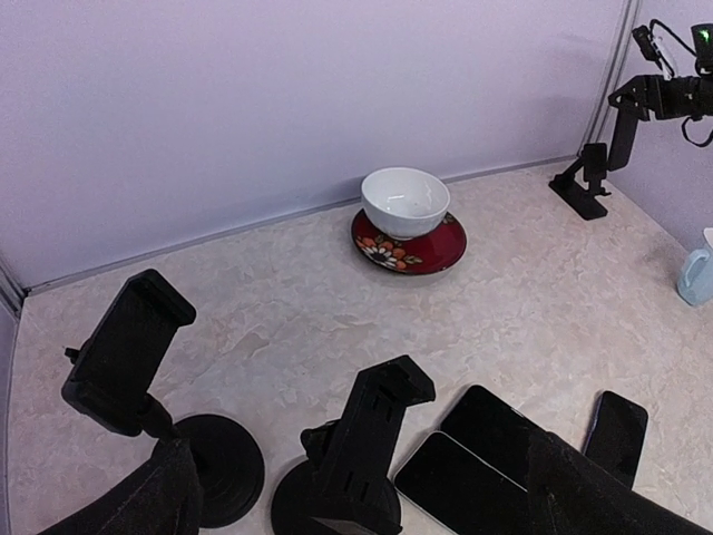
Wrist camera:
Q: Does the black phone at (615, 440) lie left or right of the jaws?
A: It's right for the black phone at (615, 440).
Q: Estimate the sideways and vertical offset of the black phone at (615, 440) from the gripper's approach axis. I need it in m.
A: Aligning the claw with the black phone at (615, 440) in the end effector's frame takes 0.276 meters right and 0.225 meters down.
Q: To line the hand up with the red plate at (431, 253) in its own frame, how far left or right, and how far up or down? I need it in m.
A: Aligning the claw with the red plate at (431, 253) in the gripper frame takes 0.101 meters right and 0.126 meters down.
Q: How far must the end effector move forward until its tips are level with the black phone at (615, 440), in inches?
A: Around 6.0 inches to go.
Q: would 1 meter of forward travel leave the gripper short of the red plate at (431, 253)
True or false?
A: false
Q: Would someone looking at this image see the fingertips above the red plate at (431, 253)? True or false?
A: False.
